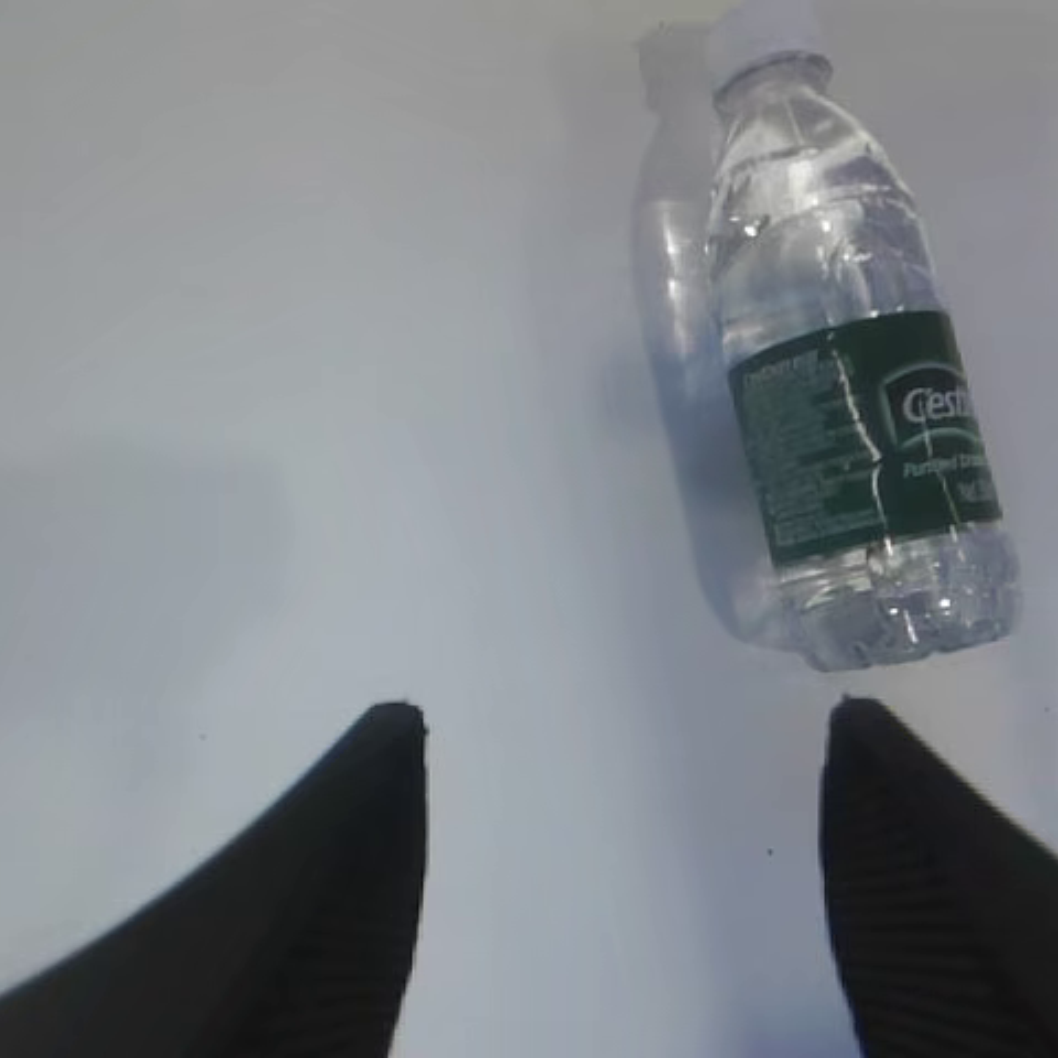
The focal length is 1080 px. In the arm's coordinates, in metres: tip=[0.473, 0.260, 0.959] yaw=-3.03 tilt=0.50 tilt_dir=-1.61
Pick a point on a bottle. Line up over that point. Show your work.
Bottle: pixel (865, 452)
Going straight down, the gripper lands at: (561, 686)
Error right in the picture ≈ 0.070 m
Error up in the picture ≈ 0.060 m
Picture right, in the arm's axes = (cos(yaw), sin(yaw)) = (cos(-3.03), sin(-3.03)) = (-0.994, -0.111)
Picture up, in the arm's axes = (-sin(yaw), cos(yaw)) = (0.111, -0.994)
Move = error right × picture right + error up × picture up = 0.070 × (-0.994, -0.111) + 0.060 × (0.111, -0.994) = (-0.063, -0.067) m
Target = tip + move = (0.473, 0.260) + (-0.063, -0.067) = (0.410, 0.193) m
Distance to move = √((-0.063)² + (-0.067)²) = 0.092 m
Already lined up (within 0.02 m)? 0.092 ≥ 0.02, so no
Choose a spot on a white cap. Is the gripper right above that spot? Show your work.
White cap: pixel (739, 38)
Going straight down, the gripper lands at: (561, 686)
Error right in the picture ≈ 0.044 m
Error up in the picture ≈ 0.173 m
Picture right, in the arm's axes = (cos(yaw), sin(yaw)) = (cos(-3.03), sin(-3.03)) = (-0.994, -0.111)
Picture up, in the arm's axes = (-sin(yaw), cos(yaw)) = (0.111, -0.994)
Move = error right × picture right + error up × picture up = 0.044 × (-0.994, -0.111) + 0.173 × (0.111, -0.994) = (-0.025, -0.177) m
Target = tip + move = (0.473, 0.260) + (-0.025, -0.177) = (0.448, 0.083) m
Distance to move = √((-0.025)² + (-0.177)²) = 0.179 m
Lined up (within 0.02 m)? 0.179 ≥ 0.02, so no
